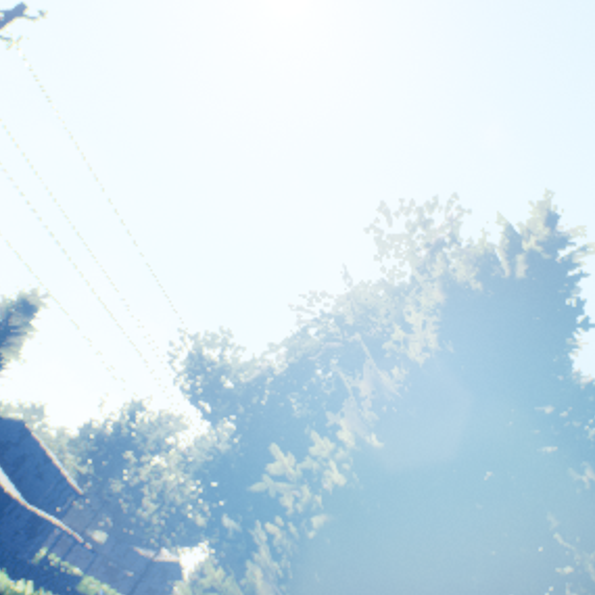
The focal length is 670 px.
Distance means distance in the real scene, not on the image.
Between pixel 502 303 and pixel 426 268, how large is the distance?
1734 centimetres

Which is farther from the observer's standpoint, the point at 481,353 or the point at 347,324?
the point at 347,324

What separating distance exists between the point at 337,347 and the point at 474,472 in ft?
53.5

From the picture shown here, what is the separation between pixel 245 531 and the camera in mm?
27565

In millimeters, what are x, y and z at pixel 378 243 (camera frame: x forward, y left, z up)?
(29387, -3812, 2308)

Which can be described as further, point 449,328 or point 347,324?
point 347,324

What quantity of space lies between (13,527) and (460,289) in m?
57.0

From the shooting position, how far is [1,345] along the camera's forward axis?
82.0 meters

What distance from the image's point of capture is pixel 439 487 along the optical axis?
10010mm

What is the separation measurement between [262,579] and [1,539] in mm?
55104

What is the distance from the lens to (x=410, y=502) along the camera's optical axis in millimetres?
9460

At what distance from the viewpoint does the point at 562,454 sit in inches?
1206

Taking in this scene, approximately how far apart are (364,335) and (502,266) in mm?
15263

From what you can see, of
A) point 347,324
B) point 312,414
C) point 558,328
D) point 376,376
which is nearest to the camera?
point 376,376

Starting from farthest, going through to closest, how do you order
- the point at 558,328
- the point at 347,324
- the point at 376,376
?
the point at 347,324, the point at 558,328, the point at 376,376

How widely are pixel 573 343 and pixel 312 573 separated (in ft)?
21.4

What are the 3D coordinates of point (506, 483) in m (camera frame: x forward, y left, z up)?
(10.31, -3.42, -3.02)

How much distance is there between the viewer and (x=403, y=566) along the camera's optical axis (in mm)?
9066

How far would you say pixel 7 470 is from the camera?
5950 centimetres

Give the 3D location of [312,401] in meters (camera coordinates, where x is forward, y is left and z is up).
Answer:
(27.08, -0.80, -4.32)

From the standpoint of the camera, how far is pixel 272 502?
25.5 meters

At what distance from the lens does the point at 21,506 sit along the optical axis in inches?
2274

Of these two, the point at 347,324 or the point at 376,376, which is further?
the point at 347,324
